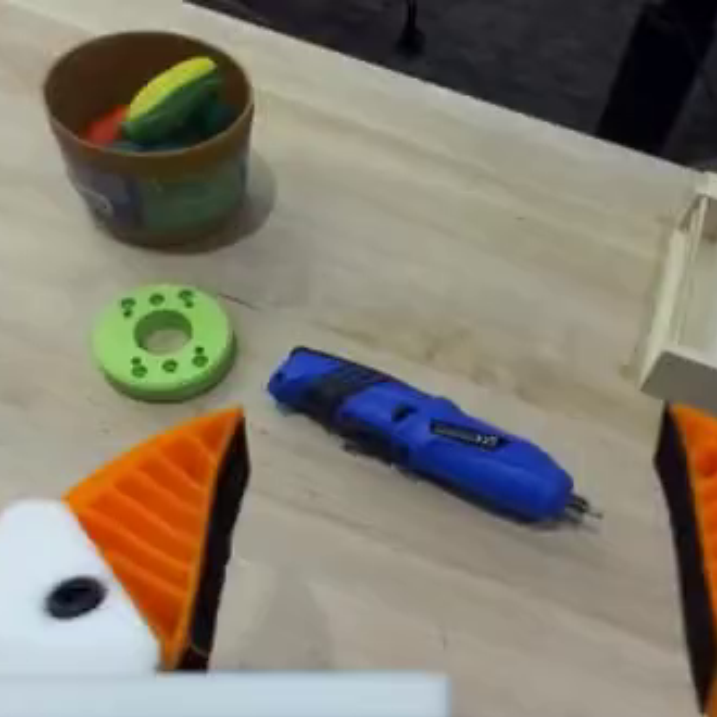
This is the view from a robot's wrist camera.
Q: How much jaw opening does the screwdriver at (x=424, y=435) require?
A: Approx. 2.1 inches.
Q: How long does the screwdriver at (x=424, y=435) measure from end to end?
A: Approx. 8.7 inches.
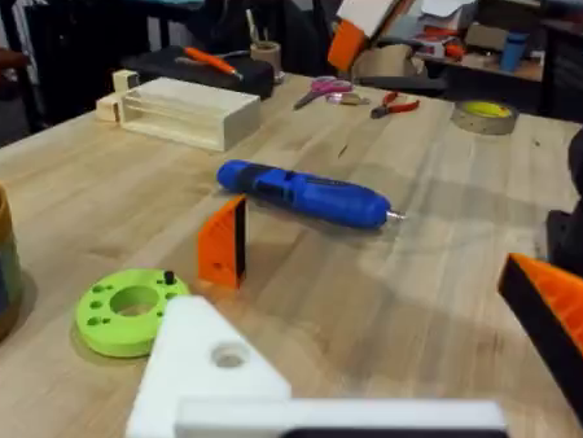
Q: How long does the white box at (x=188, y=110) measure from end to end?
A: Approx. 8.5 inches.
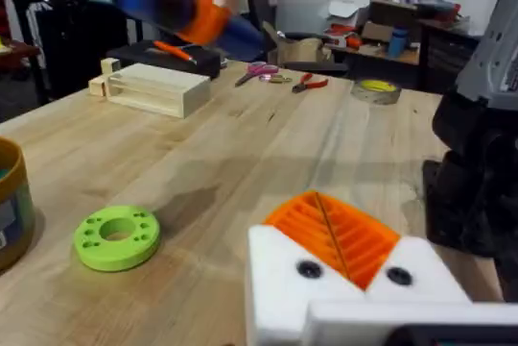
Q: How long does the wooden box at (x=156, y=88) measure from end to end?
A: Approx. 8.2 inches.
